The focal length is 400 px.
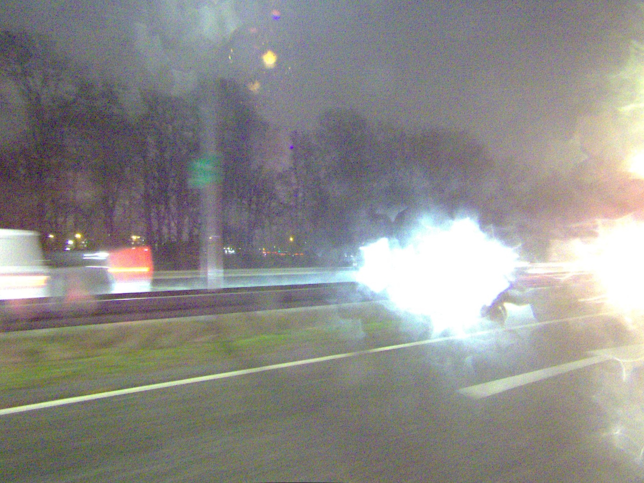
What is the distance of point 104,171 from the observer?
57.5 feet

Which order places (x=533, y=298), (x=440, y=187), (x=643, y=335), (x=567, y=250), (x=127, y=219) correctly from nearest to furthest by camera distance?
(x=643, y=335) < (x=533, y=298) < (x=127, y=219) < (x=440, y=187) < (x=567, y=250)

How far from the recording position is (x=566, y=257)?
39224 mm

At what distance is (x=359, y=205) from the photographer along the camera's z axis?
96.1 ft

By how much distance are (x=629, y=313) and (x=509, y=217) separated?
23994 millimetres

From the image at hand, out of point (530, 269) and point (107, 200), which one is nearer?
point (530, 269)

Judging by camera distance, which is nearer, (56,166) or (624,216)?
(56,166)

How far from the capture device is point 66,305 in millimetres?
4841

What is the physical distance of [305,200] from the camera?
39.5 m

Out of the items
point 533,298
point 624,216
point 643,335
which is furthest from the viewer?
point 624,216

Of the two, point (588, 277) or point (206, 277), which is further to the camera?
point (588, 277)

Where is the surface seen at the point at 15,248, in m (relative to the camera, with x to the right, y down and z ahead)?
(-5.60, 0.12, 6.95)

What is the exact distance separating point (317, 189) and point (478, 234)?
50.9 ft

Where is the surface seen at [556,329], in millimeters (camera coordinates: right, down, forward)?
(4076, 1480, 7143)

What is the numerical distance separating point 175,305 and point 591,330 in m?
7.01

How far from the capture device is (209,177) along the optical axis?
232 inches

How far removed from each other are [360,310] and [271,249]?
563 inches

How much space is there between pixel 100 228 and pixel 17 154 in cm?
514

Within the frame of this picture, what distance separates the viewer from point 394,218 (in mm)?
30045

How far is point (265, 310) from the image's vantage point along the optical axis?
6.95 m

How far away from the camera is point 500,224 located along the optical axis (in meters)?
32.5

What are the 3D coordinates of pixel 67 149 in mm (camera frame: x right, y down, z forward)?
(-10552, -3659, 15874)

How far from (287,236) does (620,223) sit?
4017 cm
